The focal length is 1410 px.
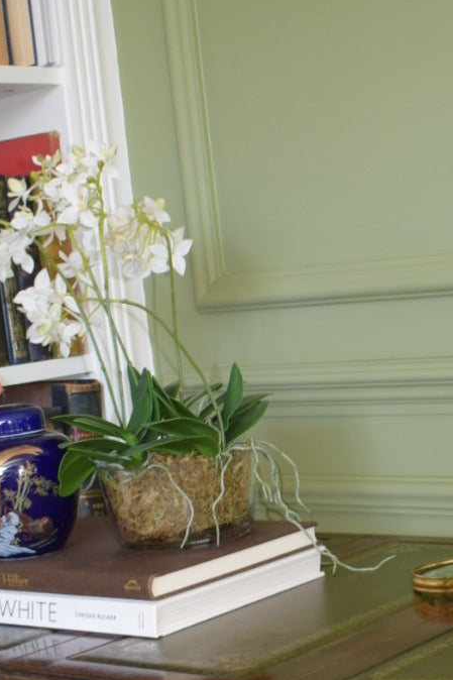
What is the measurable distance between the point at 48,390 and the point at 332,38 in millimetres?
654

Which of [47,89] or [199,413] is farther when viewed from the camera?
[47,89]

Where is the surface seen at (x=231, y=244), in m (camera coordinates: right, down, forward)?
(0.01, -0.14, 2.07)

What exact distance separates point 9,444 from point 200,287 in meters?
0.51

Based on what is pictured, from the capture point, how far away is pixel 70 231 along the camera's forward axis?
1.68 metres

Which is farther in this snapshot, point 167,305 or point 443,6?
point 167,305

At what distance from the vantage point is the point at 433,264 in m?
1.82

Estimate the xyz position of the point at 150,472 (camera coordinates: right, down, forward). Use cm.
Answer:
(-8, 15, 156)

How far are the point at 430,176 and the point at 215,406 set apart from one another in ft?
1.46

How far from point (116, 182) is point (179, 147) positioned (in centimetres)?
11

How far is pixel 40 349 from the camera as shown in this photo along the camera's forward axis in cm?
209

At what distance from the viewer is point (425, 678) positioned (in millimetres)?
1190

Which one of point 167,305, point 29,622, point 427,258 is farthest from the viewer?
point 167,305

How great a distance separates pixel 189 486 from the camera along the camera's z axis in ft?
5.13

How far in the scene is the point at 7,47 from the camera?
7.04ft

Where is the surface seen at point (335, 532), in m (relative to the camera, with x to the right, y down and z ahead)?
(0.15, 0.27, 1.99)

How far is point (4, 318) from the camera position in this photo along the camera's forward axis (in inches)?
80.7

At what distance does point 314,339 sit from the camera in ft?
6.52

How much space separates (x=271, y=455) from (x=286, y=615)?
0.68 meters

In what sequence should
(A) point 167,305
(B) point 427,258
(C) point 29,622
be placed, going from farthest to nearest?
(A) point 167,305
(B) point 427,258
(C) point 29,622

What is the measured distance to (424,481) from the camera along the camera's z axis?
1.88 metres

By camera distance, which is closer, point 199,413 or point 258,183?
point 199,413

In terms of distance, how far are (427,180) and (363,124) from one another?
12 centimetres
